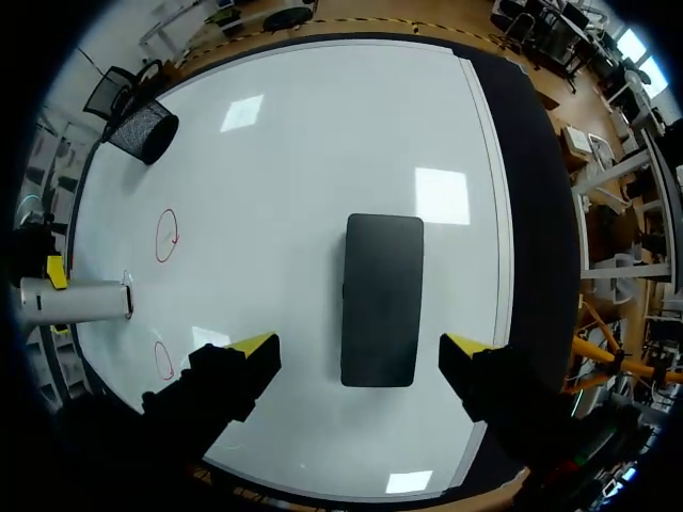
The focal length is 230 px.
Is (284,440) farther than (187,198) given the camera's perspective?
No

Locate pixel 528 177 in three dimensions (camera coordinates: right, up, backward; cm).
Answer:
(18.1, 8.2, -17.1)

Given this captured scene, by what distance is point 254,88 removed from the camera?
0.195 metres

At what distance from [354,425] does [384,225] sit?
173 mm

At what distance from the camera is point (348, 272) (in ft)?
0.452

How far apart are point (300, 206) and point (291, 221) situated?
0.046ft

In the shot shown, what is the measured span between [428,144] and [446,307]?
143 mm

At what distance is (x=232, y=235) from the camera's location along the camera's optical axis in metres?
0.179

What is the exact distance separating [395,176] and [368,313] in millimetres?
112

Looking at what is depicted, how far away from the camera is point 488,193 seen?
17.1 cm

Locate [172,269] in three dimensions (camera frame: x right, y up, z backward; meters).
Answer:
(-0.194, -0.014, -0.181)

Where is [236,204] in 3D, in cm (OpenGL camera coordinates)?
(-10.8, 4.8, -18.2)

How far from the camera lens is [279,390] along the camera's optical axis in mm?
167

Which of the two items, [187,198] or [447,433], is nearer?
[447,433]

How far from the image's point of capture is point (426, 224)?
17.2 cm

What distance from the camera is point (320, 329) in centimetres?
16.9

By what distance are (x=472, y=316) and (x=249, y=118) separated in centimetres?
29.1

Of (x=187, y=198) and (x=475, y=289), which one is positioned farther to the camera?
(x=187, y=198)

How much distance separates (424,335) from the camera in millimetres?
164

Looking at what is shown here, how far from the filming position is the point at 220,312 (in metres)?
0.174

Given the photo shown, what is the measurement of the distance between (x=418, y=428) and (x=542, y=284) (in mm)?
182
